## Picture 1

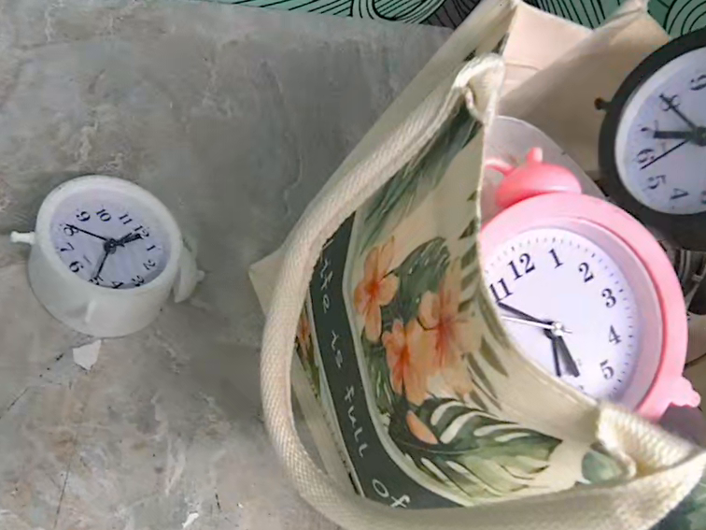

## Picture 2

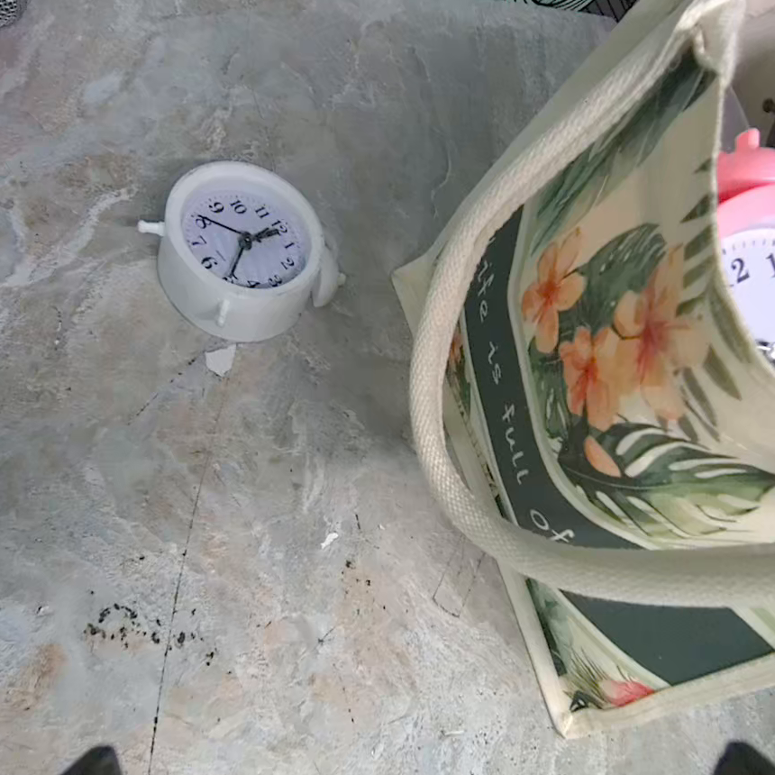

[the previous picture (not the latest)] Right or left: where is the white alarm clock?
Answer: left
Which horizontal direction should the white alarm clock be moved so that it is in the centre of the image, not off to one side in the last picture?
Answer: right
